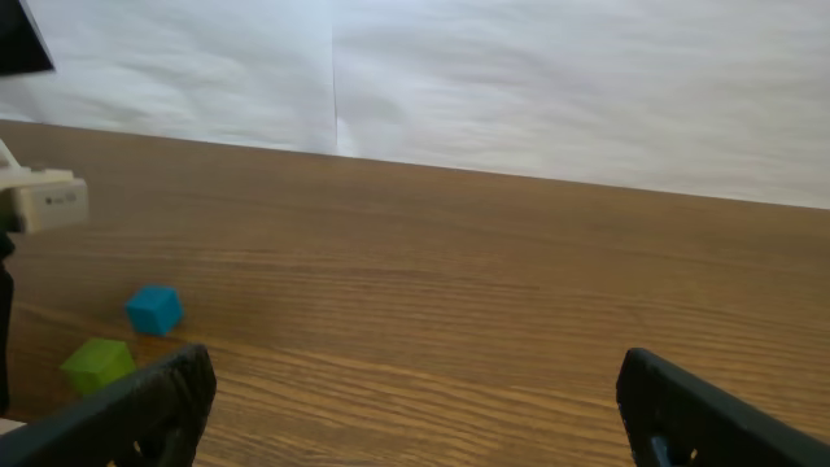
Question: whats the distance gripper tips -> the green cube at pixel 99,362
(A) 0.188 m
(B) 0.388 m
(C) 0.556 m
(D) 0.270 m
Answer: D

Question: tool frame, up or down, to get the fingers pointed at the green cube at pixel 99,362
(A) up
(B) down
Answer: B

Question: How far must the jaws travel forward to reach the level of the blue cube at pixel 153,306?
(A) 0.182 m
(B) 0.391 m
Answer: A

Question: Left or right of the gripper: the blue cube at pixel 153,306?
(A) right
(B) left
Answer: B

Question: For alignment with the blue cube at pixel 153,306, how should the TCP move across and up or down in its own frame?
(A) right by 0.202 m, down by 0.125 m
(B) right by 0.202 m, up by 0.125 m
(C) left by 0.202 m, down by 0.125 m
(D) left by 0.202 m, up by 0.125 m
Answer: C

